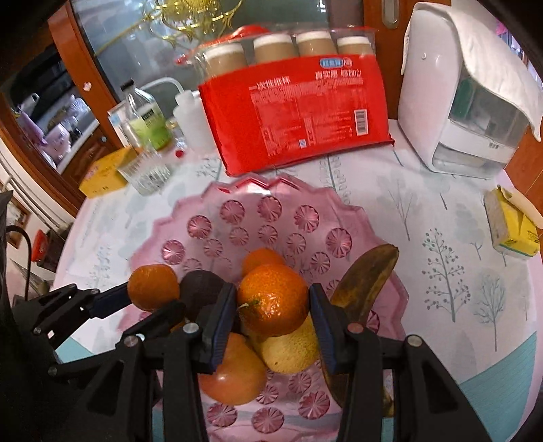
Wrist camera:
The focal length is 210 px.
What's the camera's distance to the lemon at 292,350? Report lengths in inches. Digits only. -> 5.3
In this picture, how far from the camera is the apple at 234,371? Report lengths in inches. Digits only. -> 4.9
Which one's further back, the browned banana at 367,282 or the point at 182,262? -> point at 182,262
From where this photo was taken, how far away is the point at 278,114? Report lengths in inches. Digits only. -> 9.5
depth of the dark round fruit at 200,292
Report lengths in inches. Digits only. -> 7.0
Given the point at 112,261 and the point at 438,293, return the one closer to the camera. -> point at 438,293
